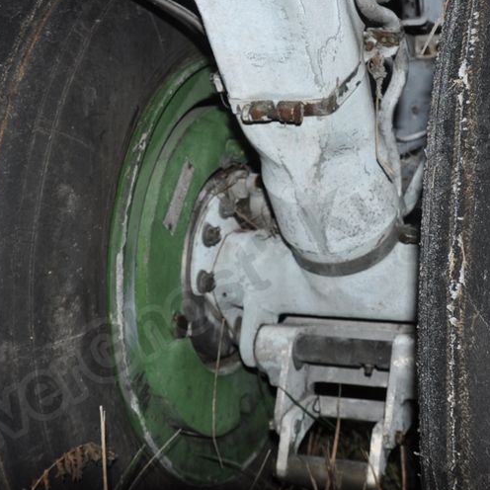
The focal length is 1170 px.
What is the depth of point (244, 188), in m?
1.640
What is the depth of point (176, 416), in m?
1.489
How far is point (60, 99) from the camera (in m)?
1.335
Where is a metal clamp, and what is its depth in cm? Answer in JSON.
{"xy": [326, 396], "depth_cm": 153.4}
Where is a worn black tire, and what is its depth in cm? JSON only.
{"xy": [4, 240], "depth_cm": 126.8}
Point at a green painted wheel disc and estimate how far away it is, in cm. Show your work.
Pixel: (155, 287)
Endpoints: (163, 83), (190, 481)
Size in the image = sqrt((190 - 163)**2 + (481 - 83)**2) = 399 px
True size ~ 51.7 cm
Depth = focal length * true size / size in the image = 1170 * 51.7 / 399 = 151.6 cm
